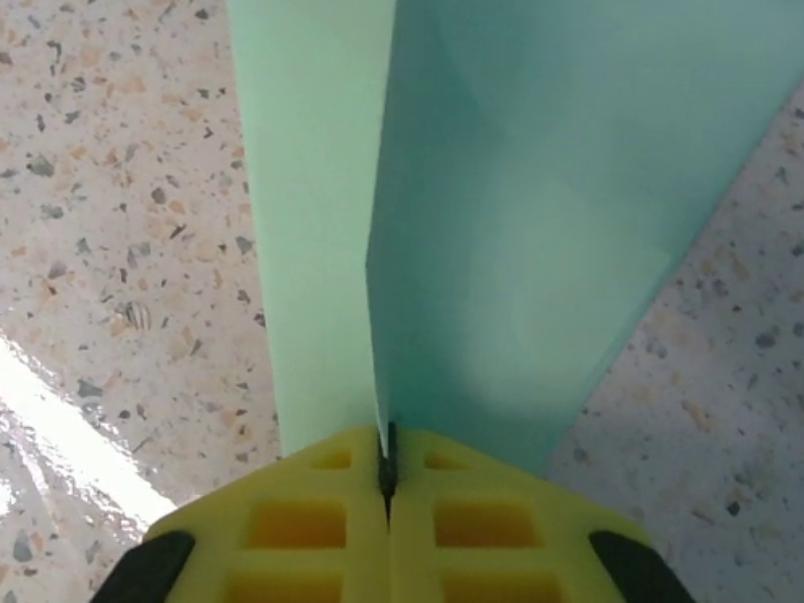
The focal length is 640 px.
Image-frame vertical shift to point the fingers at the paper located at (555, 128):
up
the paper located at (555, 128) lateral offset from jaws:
2.8 cm to the right
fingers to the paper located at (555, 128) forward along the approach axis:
3.6 cm
